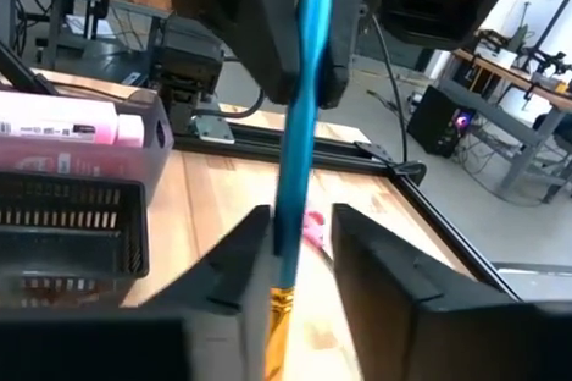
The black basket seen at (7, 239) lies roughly 31.7 centimeters from the fingertips.
